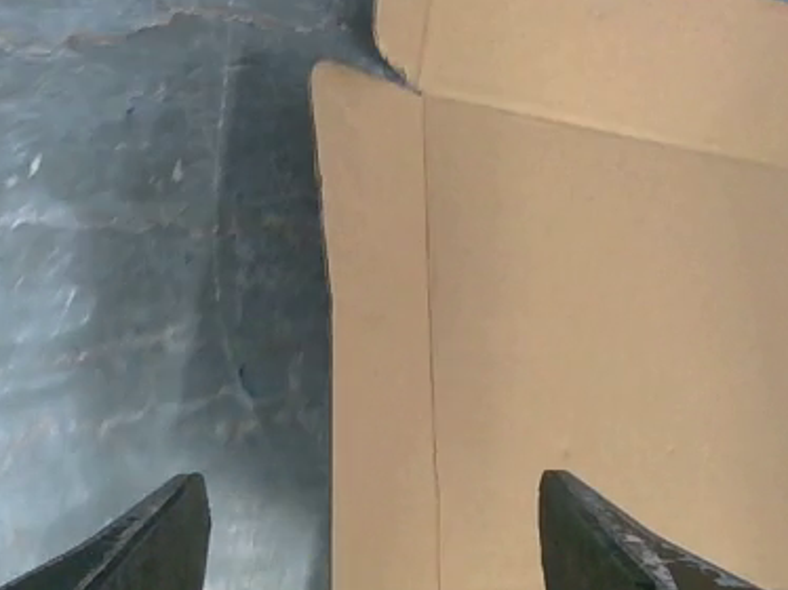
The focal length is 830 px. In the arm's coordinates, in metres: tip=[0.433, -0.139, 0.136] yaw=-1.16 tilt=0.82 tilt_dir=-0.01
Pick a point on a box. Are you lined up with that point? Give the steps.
Box: pixel (683, 239)
Spot straight below the gripper: (214, 395)
Gap right in the picture ≈ 0.170 m
Gap up in the picture ≈ 0.048 m
Picture right, in the arm's axes = (cos(yaw), sin(yaw)) = (cos(-1.16), sin(-1.16)) = (0.399, -0.917)
Picture up, in the arm's axes = (-sin(yaw), cos(yaw)) = (0.917, 0.399)
Move = gap right · picture right + gap up · picture up = 0.170 · (0.399, -0.917) + 0.048 · (0.917, 0.399) = (0.112, -0.137) m
New position = tip + move = (0.433, -0.139) + (0.112, -0.137) = (0.545, -0.276) m
Distance to move = √(0.112² + (-0.137)²) = 0.177 m
Lined up (within 0.02 m)? 0.177 ≥ 0.02, so no
